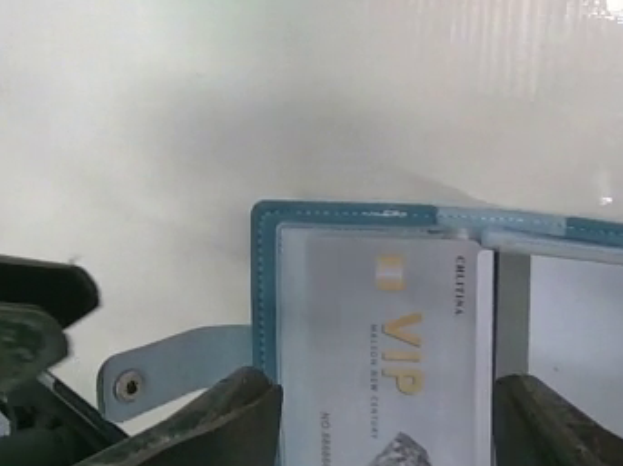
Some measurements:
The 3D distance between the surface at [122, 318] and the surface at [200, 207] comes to 108 mm.
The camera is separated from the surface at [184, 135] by 334 mm.
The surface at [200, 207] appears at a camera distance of 333 mm.
